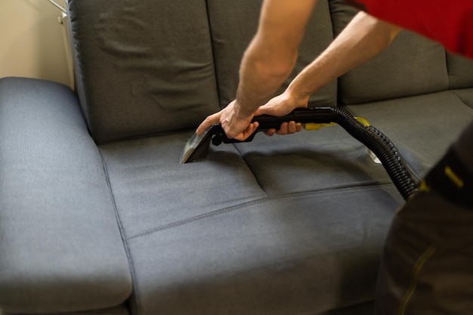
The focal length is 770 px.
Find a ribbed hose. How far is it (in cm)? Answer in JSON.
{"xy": [380, 152], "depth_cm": 181.6}
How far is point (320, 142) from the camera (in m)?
1.967
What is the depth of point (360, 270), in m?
1.627
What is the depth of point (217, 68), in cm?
198.9
